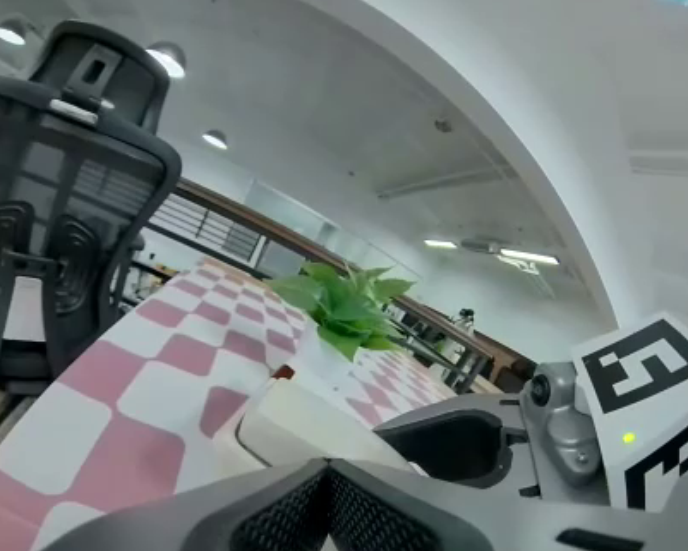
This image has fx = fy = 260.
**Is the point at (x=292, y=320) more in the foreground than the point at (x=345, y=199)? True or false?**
true

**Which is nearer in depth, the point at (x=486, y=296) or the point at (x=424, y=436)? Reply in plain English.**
That's the point at (x=424, y=436).

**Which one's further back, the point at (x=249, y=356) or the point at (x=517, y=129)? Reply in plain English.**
The point at (x=517, y=129) is more distant.

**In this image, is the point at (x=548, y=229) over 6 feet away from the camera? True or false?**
true

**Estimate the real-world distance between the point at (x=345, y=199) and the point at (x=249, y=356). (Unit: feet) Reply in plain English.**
I get 17.6 feet.

